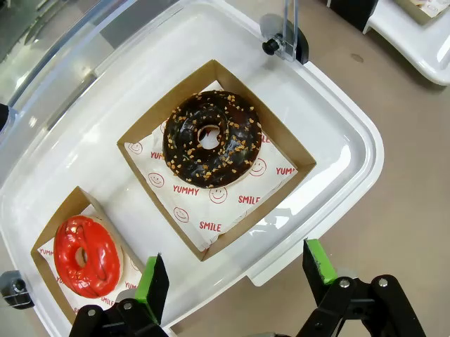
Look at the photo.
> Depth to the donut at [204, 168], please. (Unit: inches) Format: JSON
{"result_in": 8.3}
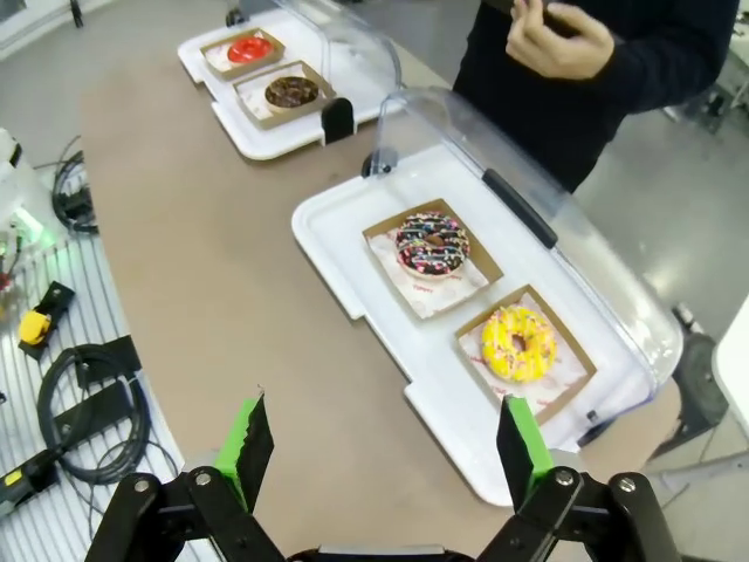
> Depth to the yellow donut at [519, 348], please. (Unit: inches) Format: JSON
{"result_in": 18.9}
